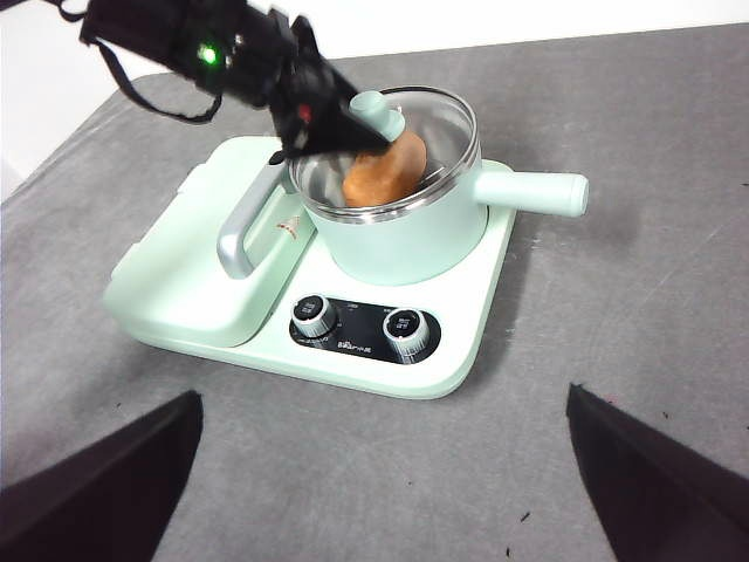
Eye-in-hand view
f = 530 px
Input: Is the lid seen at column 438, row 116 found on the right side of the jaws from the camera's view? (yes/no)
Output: Yes.
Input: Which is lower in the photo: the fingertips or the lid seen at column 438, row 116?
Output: The fingertips.
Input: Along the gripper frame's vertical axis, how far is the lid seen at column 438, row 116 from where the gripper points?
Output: Up 3.8 cm.
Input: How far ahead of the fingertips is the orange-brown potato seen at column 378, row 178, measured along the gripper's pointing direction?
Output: 32.4 cm.
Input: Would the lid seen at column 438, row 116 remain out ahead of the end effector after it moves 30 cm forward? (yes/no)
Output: Yes.
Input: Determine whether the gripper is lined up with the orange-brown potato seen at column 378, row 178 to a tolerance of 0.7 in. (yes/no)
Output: Yes.
